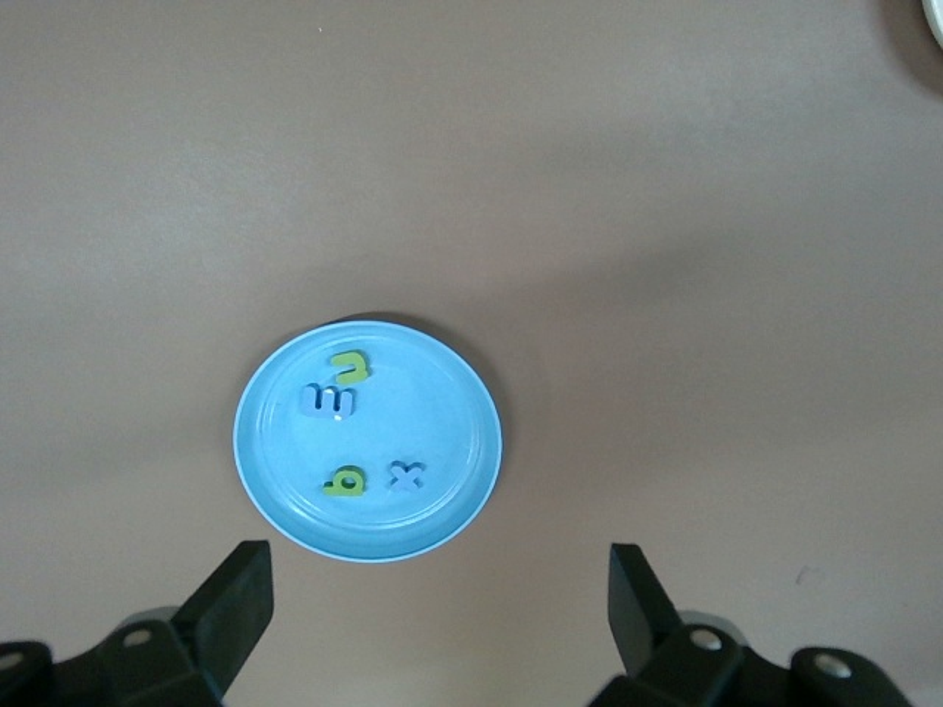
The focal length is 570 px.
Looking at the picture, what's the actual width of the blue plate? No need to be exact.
200 millimeters
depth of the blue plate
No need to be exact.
449 millimeters
